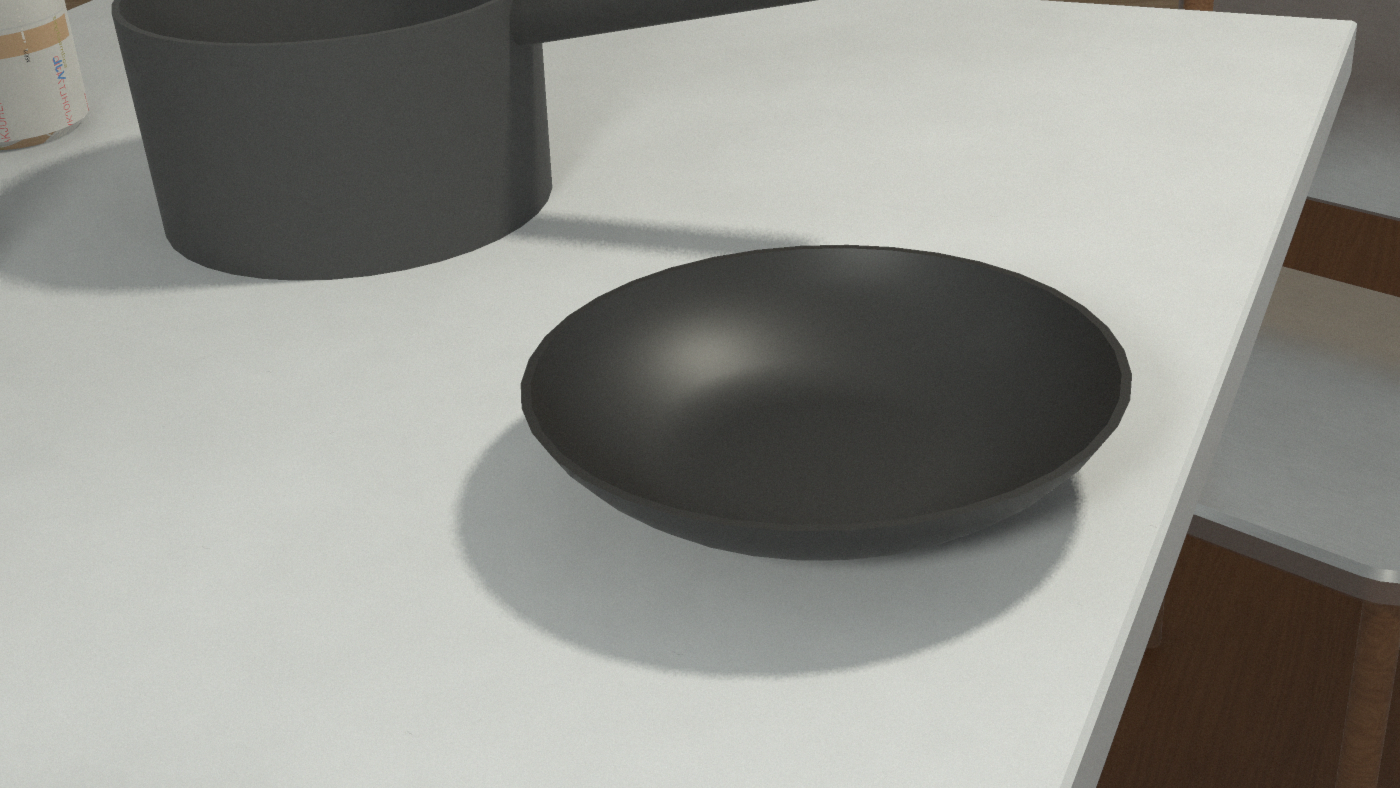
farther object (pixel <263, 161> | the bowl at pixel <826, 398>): pixel <263, 161>
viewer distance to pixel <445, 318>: 65.5 centimetres
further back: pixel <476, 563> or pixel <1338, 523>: pixel <1338, 523>
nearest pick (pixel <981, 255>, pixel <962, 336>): pixel <962, 336>
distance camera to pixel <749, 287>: 60.1 centimetres
